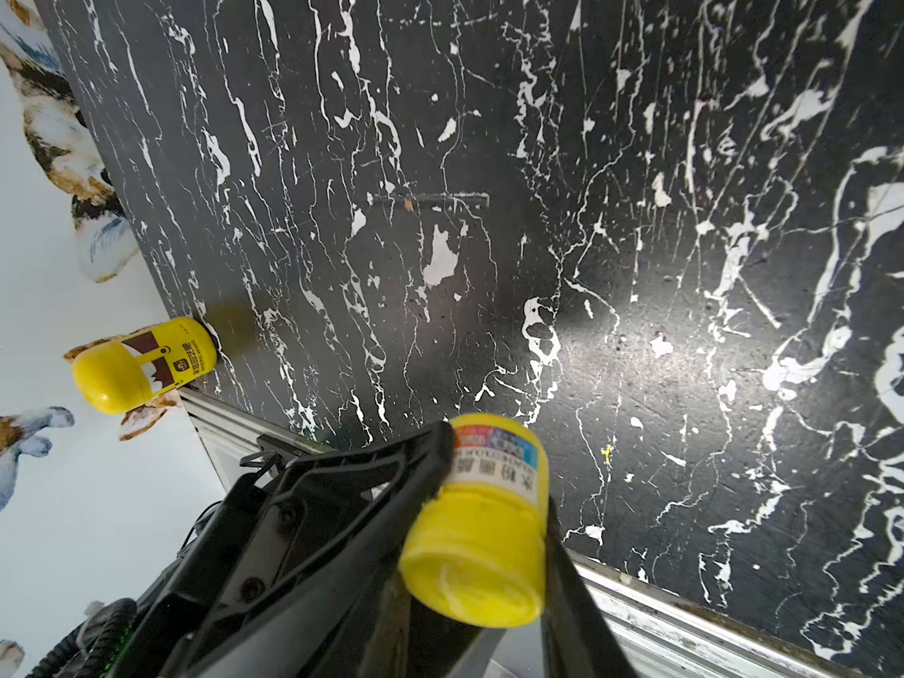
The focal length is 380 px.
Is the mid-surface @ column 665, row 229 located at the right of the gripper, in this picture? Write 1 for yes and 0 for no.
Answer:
1
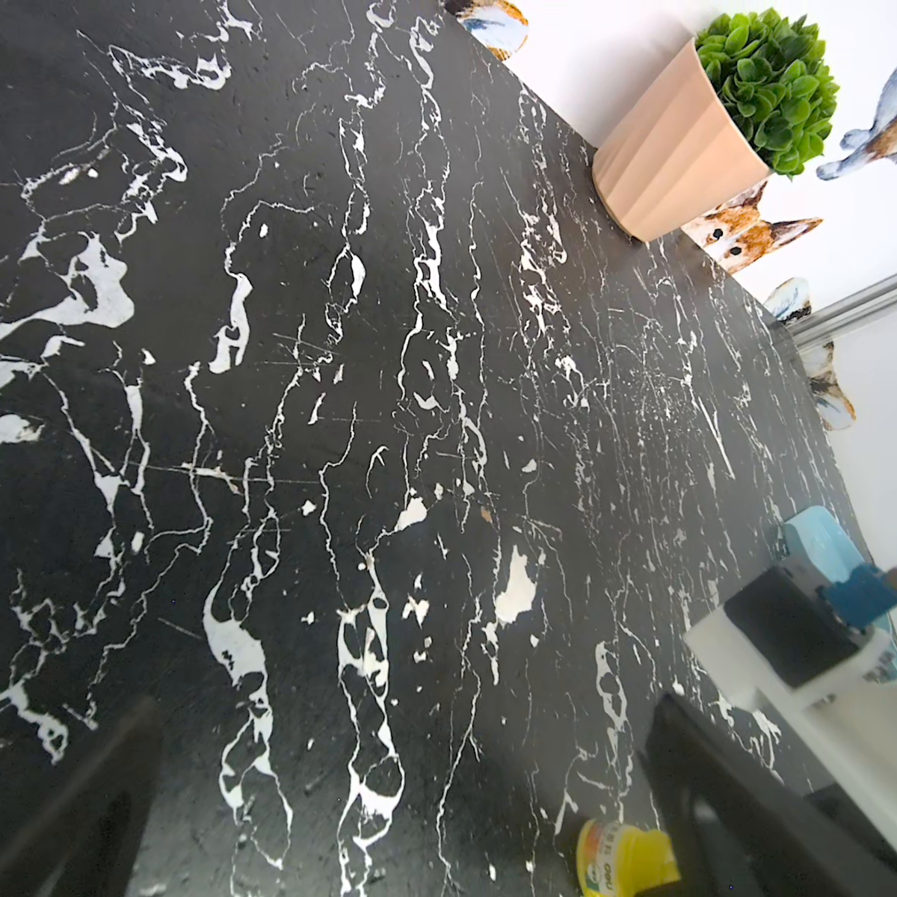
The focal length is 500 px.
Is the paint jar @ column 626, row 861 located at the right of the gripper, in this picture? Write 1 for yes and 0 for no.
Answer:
1
